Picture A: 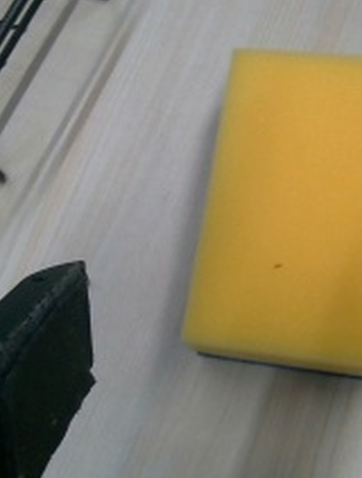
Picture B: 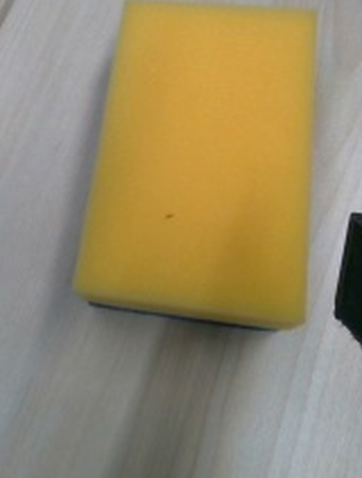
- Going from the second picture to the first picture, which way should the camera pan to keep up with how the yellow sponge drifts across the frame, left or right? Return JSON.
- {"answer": "right"}
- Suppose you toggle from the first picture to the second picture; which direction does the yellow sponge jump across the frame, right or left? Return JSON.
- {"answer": "left"}
